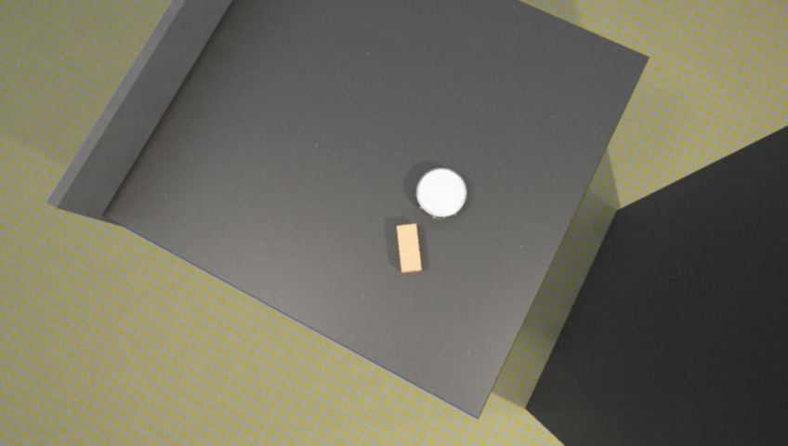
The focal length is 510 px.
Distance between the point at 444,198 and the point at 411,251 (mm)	106
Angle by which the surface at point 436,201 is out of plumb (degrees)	90
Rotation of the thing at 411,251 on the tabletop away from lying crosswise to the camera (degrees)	84
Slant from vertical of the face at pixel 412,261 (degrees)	90
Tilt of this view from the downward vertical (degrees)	10
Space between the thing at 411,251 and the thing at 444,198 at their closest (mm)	27
